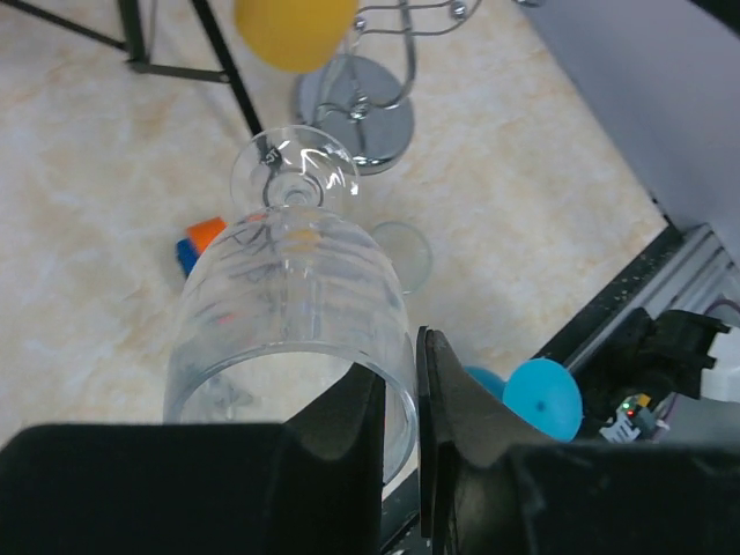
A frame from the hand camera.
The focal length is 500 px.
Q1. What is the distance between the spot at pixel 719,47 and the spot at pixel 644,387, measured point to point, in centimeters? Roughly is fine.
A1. 45 centimeters

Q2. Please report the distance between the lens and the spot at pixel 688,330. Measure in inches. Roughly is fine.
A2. 20 inches

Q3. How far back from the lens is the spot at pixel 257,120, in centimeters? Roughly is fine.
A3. 45 centimeters

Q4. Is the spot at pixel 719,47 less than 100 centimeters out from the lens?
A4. Yes

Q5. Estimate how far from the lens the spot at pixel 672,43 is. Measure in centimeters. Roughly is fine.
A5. 64 centimeters

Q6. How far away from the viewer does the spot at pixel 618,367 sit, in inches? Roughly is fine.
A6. 23 inches

